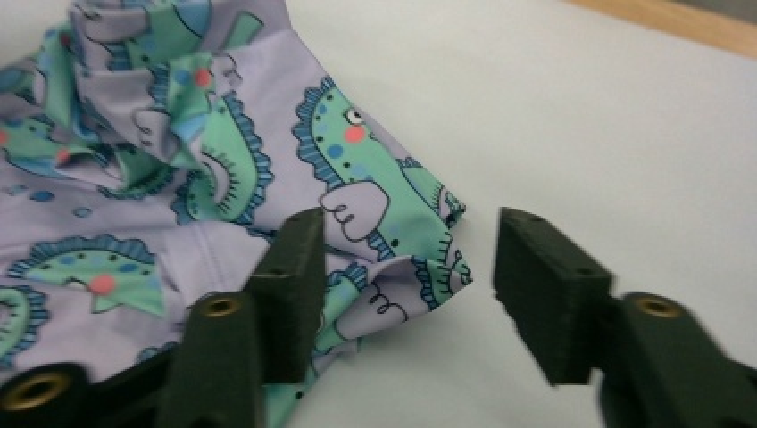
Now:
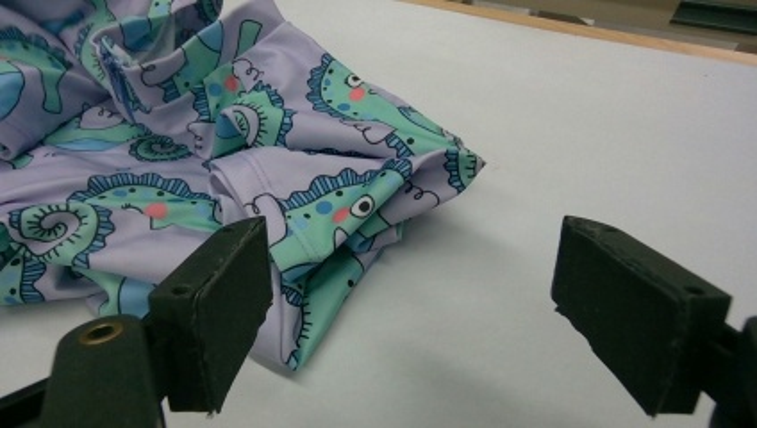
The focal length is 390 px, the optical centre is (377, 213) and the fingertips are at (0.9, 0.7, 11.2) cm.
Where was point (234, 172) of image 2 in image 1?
[183, 260]
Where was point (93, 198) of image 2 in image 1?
[36, 268]
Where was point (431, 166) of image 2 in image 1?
[398, 274]
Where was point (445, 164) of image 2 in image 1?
[416, 273]
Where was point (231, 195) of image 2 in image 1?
[177, 289]
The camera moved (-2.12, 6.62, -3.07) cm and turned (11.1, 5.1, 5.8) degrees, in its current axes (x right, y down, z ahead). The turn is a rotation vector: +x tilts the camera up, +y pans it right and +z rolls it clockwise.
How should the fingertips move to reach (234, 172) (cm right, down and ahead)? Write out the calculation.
In image 1: (183, 260)
Lens distortion: small
Without the rotation = (183, 260) rotated by (-11.1, -5.1, -5.8) degrees = (137, 368)
Disparity in y = 368 - 172 = 196 px
Pixels from centre = 368 - 213 = 155 px
Depth = (focal length × move down - pixels from centre × move ahead) / disparity = (390 × 6.62 - 155 × (-3.07)) / 196 = (2581.8 - (-475.85)) / 196 = 3057.65 / 196 = 15.6 cm
Right of the camera = (x - centre x) × depth / focal length = (234 - 377) × 15.6 / 390 = -5.7 cm
Down from the camera = (y - centre y) × depth / focal length = (172 - 213) × 15.6 / 390 = -1.6 cm
Offset = (right, down, depth) - fingertips = (-5.7, -1.6, 15.6) - (0.9, 0.7, 11.2) = (-6.6, -2.3, 4.4) cm
Between the fingers? no
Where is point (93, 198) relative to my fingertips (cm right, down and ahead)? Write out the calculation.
In image 1: (36, 268)
Lens distortion: small
Without the rotation = (36, 268) rotated by (-11.1, -5.1, -5.8) degrees = (-42, 400)
Disparity in y = 400 - 198 = 202 px
Pixels from centre = 400 - 213 = 187 px
Depth = (focal length × move down - pixels from centre × move ahead) / disparity = (390 × 6.62 - 187 × (-3.07)) / 202 = (2581.8 - (-574.09)) / 202 = 3155.89 / 202 = 15.6 cm
Right of the camera = (x - centre x) × depth / focal length = (93 - 377) × 15.6 / 390 = -11.4 cm
Down from the camera = (y - centre y) × depth / focal length = (198 - 213) × 15.6 / 390 = -0.6 cm
Offset = (right, down, depth) - fingertips = (-11.4, -0.6, 15.6) - (0.9, 0.7, 11.2) = (-12.3, -1.3, 4.4) cm
Between the fingers? no
